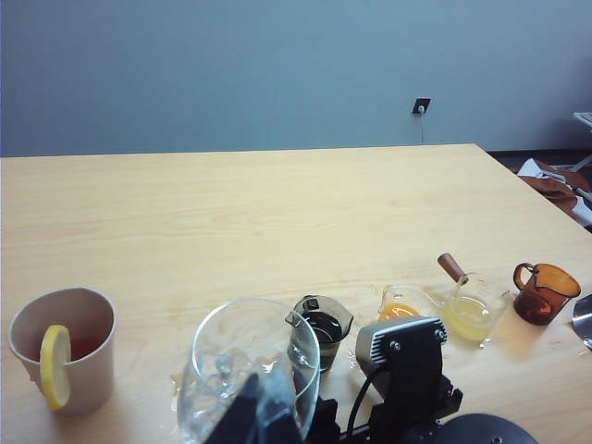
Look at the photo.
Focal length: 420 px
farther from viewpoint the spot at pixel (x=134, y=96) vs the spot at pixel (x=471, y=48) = The spot at pixel (x=471, y=48)
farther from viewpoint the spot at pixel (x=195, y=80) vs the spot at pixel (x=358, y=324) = The spot at pixel (x=195, y=80)
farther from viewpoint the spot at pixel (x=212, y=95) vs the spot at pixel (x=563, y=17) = The spot at pixel (x=563, y=17)
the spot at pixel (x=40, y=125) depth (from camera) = 1.57 meters
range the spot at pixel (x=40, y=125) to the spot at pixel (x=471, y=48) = 2.02 meters
